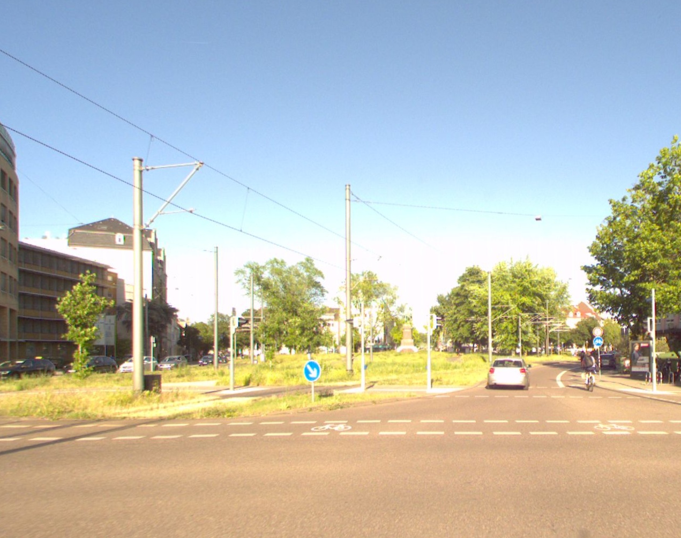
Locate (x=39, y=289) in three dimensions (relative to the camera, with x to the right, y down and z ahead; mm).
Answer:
(-40132, 3577, 84604)

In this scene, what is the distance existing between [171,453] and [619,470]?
6.55 meters

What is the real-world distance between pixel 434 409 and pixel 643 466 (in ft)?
26.6

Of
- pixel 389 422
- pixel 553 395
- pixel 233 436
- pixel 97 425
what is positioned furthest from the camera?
pixel 553 395

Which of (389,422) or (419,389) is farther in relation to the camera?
(419,389)

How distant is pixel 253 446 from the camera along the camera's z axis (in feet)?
28.4

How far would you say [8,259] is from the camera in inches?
2685

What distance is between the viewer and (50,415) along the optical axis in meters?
14.2

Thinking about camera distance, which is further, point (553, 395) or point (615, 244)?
point (615, 244)

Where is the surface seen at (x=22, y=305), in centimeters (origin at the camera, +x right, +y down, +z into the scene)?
(-4057, 554, 8112)

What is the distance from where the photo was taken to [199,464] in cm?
742

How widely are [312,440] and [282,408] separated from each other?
5.18 metres

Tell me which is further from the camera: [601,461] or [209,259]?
[209,259]

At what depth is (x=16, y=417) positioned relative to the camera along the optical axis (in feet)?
46.0

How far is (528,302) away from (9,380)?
60610 millimetres

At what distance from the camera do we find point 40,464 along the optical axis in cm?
825

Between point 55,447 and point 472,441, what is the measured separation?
273 inches

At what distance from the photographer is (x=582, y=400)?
50.8 feet

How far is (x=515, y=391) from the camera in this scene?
1948 cm

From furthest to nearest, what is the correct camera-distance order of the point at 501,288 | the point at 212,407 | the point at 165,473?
1. the point at 501,288
2. the point at 212,407
3. the point at 165,473

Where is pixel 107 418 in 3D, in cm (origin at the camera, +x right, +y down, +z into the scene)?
(-540, 363, 1381)

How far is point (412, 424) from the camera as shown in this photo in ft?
34.3

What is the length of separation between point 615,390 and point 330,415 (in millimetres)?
14447
